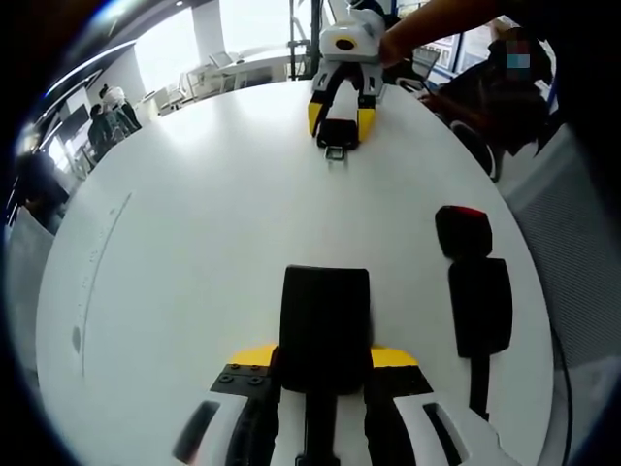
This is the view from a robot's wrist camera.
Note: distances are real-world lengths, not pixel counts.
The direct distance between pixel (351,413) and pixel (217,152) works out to 13.2 in.
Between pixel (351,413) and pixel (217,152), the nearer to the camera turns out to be pixel (351,413).
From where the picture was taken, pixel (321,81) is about 8.5 in away.
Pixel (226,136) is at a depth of 10.8 in.
